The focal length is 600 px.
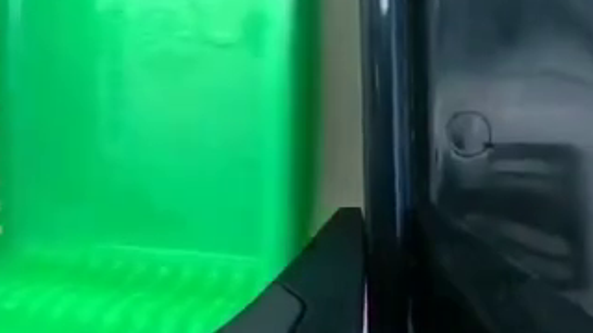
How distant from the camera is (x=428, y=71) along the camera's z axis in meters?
0.149

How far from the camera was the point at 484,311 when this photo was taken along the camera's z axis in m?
0.069

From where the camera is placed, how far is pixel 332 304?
0.069m

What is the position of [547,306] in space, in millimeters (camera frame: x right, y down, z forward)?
(29, 16, 68)

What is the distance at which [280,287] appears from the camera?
0.073 meters

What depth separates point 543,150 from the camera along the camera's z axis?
14.7 cm

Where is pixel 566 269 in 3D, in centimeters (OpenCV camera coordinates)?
(6.6, 2.5, 14.6)

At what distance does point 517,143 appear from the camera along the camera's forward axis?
148 millimetres

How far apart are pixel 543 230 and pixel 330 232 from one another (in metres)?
0.079

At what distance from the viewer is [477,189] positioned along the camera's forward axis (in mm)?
149

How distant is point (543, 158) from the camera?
14.7cm

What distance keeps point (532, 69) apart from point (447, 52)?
0.022 m

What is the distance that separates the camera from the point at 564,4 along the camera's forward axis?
0.471 feet

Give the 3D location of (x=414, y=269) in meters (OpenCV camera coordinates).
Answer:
(0.018, 0.015, 0.091)
